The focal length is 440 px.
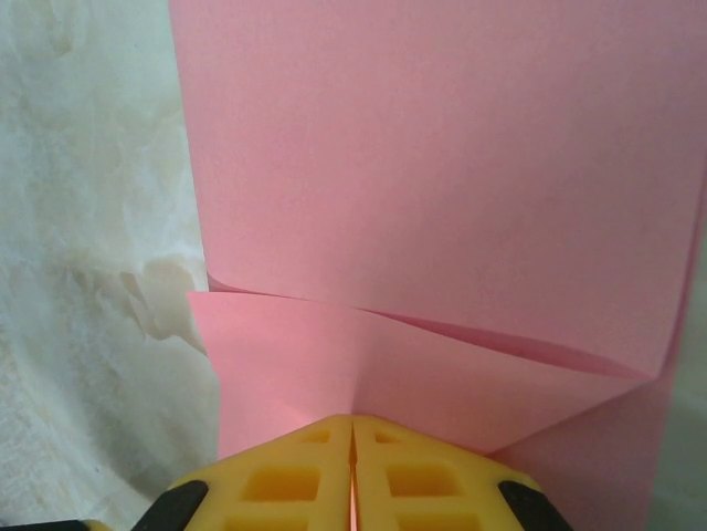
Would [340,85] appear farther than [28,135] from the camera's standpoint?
No

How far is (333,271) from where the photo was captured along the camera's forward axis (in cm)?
8.6

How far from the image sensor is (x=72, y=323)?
0.170 meters

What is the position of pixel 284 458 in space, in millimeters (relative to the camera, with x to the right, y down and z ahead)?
(-11, 31, 70)

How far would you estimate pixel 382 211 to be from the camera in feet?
0.247

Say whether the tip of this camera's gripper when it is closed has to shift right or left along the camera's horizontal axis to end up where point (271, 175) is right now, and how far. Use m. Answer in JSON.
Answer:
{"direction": "left", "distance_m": 0.017}

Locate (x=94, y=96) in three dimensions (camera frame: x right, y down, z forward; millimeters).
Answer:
(-72, -48, 119)

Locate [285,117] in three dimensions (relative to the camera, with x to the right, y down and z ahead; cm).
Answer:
(-1.3, -2.9, 8.3)

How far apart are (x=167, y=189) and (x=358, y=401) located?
2.79 inches

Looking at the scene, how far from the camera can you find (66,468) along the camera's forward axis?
224mm

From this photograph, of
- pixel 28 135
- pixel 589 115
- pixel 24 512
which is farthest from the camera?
pixel 24 512

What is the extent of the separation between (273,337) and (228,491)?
1.69 inches

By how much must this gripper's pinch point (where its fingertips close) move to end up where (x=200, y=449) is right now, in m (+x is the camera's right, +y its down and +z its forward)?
(-0.049, 0.021, 0.042)

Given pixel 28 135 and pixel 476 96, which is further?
pixel 28 135

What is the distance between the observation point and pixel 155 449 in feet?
0.507

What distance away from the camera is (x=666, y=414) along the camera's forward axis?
0.189 ft

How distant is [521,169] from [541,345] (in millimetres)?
26

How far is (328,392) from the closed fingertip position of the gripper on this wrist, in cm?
1.1

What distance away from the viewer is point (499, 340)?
0.069 metres

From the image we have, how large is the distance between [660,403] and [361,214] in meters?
0.053

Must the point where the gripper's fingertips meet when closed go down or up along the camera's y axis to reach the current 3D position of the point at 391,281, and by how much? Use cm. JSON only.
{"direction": "up", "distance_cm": 3.3}

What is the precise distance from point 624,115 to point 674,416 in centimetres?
4.0

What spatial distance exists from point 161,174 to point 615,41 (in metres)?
0.099

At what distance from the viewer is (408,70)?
0.066m

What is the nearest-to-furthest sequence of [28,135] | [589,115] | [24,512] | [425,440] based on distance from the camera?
1. [589,115]
2. [425,440]
3. [28,135]
4. [24,512]

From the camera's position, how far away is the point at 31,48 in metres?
0.132

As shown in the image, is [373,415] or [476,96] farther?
[373,415]
